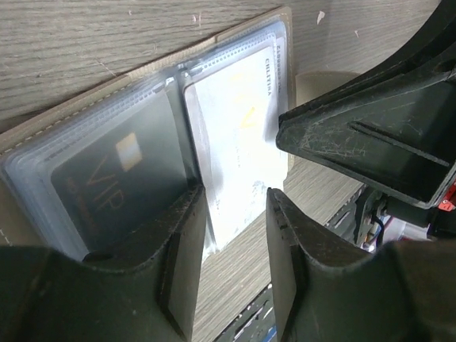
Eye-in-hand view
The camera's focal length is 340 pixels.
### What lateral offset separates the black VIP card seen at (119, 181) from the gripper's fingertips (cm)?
The lateral move that lines the hand up with the black VIP card seen at (119, 181) is 4.1 cm left.

